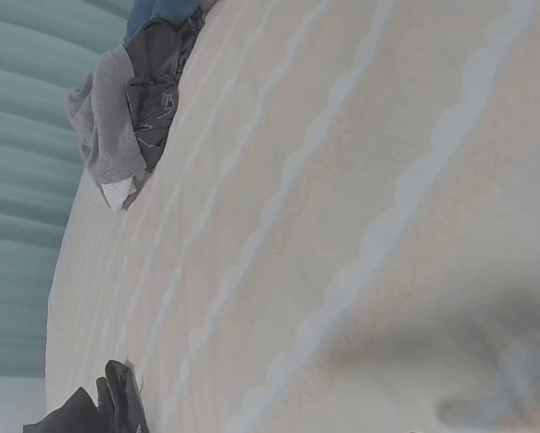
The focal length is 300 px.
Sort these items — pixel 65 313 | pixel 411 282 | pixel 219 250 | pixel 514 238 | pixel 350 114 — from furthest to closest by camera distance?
pixel 65 313, pixel 219 250, pixel 350 114, pixel 411 282, pixel 514 238

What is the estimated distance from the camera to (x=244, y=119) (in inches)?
9.86

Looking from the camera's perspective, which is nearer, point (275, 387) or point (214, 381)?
point (275, 387)

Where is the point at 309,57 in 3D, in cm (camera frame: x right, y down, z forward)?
(2.8, -11.4, 21.0)

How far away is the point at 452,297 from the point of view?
0.326 feet

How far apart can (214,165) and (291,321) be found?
6.41 inches

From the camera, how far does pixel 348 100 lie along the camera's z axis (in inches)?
6.68

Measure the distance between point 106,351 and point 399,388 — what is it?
42.7 cm

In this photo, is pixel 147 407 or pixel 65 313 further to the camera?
pixel 65 313

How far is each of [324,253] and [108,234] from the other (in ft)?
1.572

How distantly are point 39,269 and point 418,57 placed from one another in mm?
2198

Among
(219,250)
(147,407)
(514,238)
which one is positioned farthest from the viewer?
(147,407)

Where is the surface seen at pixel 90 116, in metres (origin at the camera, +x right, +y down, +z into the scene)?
(-0.238, -0.147, 0.372)

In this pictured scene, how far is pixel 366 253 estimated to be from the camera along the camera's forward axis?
0.133 m

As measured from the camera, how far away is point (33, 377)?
1.951 meters

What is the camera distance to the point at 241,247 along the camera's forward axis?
0.201 metres

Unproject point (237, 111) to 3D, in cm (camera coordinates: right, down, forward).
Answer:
(-2.7, -9.2, 26.2)

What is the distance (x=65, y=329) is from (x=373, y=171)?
3.155 feet

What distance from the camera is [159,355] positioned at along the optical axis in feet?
0.826

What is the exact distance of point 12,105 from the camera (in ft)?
3.853

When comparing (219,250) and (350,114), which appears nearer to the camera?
(350,114)

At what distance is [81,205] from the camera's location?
38.51 inches

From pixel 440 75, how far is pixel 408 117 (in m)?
0.026
